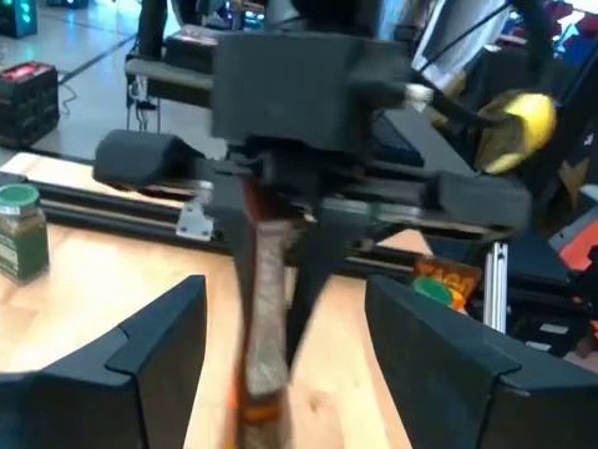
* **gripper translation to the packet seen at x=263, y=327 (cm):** left: 0; down: 3; forward: 3
